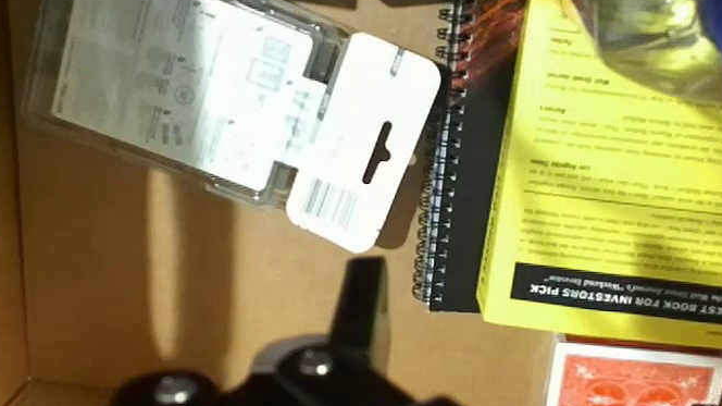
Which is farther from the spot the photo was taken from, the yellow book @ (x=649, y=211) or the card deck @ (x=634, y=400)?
The card deck

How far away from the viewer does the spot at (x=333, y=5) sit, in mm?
376 millimetres

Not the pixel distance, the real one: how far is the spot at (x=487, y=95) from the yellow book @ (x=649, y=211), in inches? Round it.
4 inches

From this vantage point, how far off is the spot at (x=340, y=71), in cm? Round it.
37 centimetres

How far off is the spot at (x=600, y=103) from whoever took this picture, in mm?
336 millimetres

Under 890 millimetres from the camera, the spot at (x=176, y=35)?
Yes

